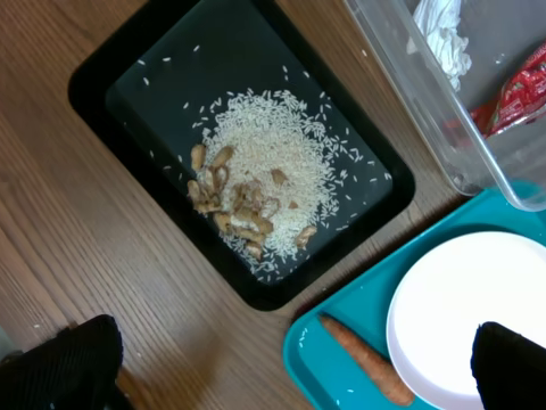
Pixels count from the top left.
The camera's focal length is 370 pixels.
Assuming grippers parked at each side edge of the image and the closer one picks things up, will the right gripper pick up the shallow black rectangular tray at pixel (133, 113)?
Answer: no
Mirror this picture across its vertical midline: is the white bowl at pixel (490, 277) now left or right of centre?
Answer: left
